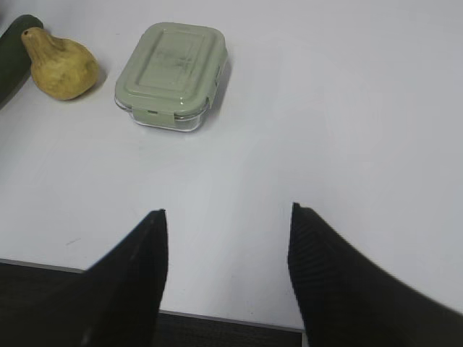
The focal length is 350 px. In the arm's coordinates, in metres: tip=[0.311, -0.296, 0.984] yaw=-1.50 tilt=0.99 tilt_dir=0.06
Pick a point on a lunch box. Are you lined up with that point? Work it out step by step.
Lunch box: pixel (172, 74)
Going straight down, the gripper lands at: (223, 327)
Error right in the picture ≈ -0.055 m
Error up in the picture ≈ 0.244 m
Picture right, in the arm's axes = (cos(yaw), sin(yaw)) = (cos(-1.50), sin(-1.50)) = (0.071, -0.997)
Picture up, in the arm's axes = (-sin(yaw), cos(yaw)) = (0.997, 0.071)
Move = error right × picture right + error up × picture up = -0.055 × (0.071, -0.997) + 0.244 × (0.997, 0.071) = (0.239, 0.072) m
Goal = tip + move = (0.311, -0.296) + (0.239, 0.072) = (0.550, -0.224) m
Length of the move = √(0.239² + 0.072²) = 0.250 m
Lined up (within 0.02 m)? 0.250 ≥ 0.02, so no
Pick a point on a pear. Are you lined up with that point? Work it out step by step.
Pear: pixel (61, 65)
Going straight down, the gripper lands at: (223, 327)
Error right in the picture ≈ -0.181 m
Error up in the picture ≈ 0.269 m
Picture right, in the arm's axes = (cos(yaw), sin(yaw)) = (cos(-1.50), sin(-1.50)) = (0.071, -0.997)
Picture up, in the arm's axes = (-sin(yaw), cos(yaw)) = (0.997, 0.071)
Move = error right × picture right + error up × picture up = -0.181 × (0.071, -0.997) + 0.269 × (0.997, 0.071) = (0.255, 0.200) m
Goal = tip + move = (0.311, -0.296) + (0.255, 0.200) = (0.566, -0.096) m
Length of the move = √(0.255² + 0.200²) = 0.324 m
Lined up (within 0.02 m)? 0.324 ≥ 0.02, so no
